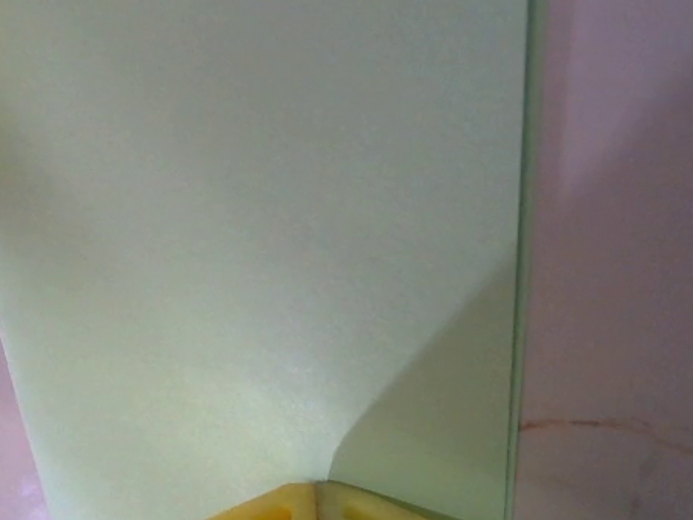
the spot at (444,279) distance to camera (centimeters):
6.7
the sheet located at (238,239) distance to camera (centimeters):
7.9
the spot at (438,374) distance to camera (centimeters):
7.2
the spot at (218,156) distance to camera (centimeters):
7.6
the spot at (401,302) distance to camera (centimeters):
7.1
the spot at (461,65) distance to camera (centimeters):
5.9
